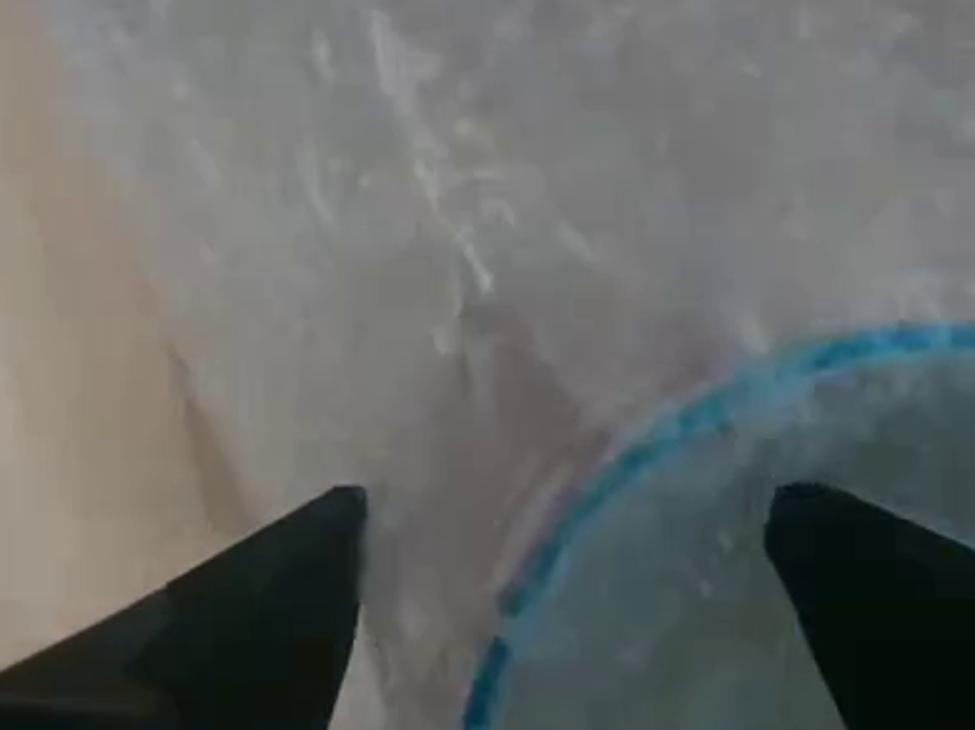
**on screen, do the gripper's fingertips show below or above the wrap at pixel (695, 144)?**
Below.

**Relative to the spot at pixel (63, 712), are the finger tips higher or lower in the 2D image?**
Higher.

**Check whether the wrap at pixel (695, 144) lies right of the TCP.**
Yep.

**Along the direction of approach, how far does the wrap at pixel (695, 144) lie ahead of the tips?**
7.6 cm.

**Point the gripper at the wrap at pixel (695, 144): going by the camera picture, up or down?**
Up.

